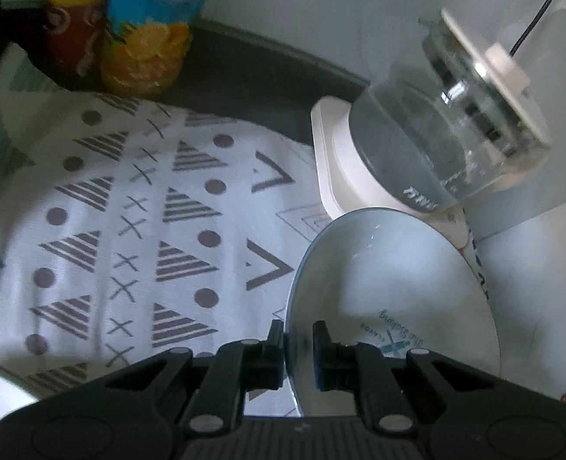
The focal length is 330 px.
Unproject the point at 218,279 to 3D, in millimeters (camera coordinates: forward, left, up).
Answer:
(232, 47, -35)

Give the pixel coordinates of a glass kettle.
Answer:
[448,134]

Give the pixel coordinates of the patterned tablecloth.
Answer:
(108, 221)

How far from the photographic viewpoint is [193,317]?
0.700 ft

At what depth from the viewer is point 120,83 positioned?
23.4cm

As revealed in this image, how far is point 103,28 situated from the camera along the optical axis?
19.8 centimetres

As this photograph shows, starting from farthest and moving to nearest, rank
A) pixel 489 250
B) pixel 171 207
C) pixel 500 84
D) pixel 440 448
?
pixel 489 250 → pixel 171 207 → pixel 500 84 → pixel 440 448

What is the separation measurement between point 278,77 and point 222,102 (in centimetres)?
7.2

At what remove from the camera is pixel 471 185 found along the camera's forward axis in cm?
23.9

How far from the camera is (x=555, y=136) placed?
0.416 m

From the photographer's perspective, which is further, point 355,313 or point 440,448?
point 355,313

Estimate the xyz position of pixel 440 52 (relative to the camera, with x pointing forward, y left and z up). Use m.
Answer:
(0.193, -0.112, 0.133)

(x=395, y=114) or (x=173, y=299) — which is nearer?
(x=173, y=299)

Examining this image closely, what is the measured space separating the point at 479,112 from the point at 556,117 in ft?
1.235

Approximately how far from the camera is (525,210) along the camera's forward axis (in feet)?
2.332

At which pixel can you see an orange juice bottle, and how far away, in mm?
(147, 34), 194 mm

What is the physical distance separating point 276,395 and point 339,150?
8.68 inches

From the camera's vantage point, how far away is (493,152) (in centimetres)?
20.5

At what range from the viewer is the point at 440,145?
22.2 cm

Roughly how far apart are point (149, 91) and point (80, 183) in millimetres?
103
